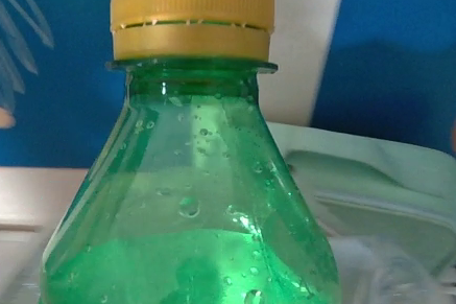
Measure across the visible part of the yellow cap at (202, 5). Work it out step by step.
Physical size ≈ 3.0 cm
Edges: (110, 4), (273, 7)
Size in the image = √((273 − 110)² + (7 − 4)²) = 163 px
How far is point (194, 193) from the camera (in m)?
0.067
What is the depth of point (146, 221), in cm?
6.6
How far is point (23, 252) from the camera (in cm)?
61.2
